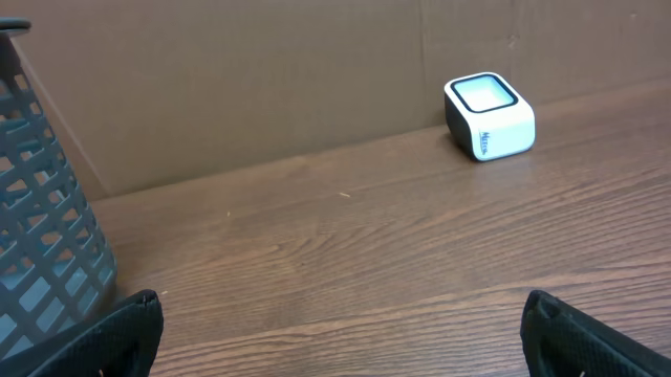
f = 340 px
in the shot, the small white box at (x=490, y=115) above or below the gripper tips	above
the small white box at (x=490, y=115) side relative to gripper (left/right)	right
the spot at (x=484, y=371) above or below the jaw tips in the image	below
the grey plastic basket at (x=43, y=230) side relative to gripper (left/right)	left
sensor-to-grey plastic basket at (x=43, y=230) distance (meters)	0.279
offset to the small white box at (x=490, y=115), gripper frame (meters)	right by 0.206, then down by 0.038, then forward by 0.383
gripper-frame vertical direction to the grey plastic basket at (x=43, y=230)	down
